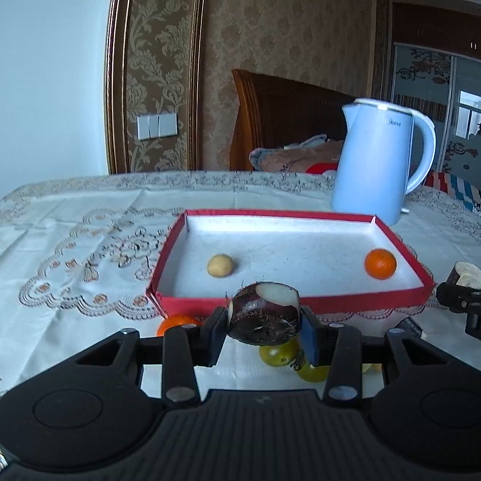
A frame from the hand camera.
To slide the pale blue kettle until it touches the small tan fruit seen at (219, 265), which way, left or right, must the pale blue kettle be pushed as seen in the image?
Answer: Left.
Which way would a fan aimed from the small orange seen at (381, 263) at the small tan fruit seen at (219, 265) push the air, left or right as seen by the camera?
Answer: Left.
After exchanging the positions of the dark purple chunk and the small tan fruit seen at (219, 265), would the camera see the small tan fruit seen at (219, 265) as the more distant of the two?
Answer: No.
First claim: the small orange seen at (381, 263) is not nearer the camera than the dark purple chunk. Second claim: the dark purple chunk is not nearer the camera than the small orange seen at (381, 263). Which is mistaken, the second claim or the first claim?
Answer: The second claim.
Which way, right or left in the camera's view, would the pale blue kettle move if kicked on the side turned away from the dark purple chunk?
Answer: Left.
